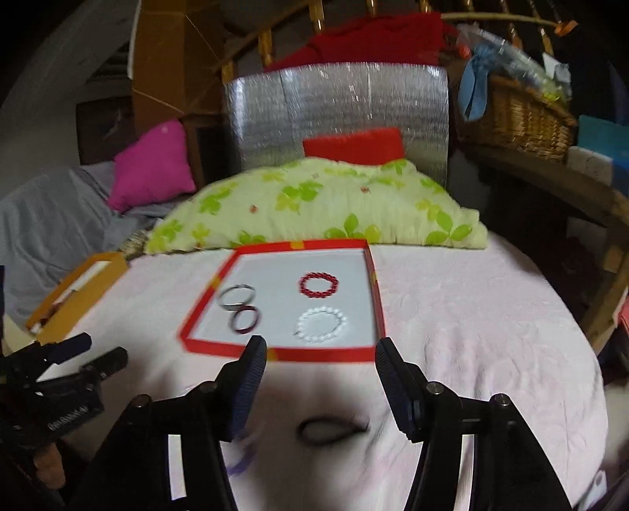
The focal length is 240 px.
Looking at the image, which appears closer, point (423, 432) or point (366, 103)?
point (423, 432)

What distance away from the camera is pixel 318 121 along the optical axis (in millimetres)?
874

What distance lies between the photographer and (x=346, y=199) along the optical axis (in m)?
0.492

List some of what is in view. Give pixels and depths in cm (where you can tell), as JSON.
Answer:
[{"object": "white bead bracelet", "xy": [322, 324]}, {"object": "dark red band", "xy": [245, 319]}, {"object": "red tray", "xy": [315, 354], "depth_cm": 25.7}, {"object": "red bead bracelet", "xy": [319, 284]}, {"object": "silver bangle", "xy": [237, 296]}]

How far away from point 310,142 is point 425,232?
2.311 feet

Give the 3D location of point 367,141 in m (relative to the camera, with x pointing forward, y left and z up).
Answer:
(0.836, -0.193, 0.539)

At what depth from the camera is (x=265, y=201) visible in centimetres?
52.7

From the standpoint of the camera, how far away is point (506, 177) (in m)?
0.757

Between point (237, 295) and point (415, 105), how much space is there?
94.9 centimetres

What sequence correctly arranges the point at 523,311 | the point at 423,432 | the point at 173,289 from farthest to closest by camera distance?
1. the point at 173,289
2. the point at 523,311
3. the point at 423,432

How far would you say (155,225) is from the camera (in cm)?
69.1

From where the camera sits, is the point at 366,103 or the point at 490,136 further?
the point at 366,103

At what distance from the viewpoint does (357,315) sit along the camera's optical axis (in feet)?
1.067

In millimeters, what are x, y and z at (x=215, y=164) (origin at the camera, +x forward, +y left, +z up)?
(988, 493, 537)

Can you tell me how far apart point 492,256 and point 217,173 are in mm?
1148

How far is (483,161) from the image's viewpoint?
0.598 meters

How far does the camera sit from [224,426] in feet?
0.204

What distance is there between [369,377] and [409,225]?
0.341m
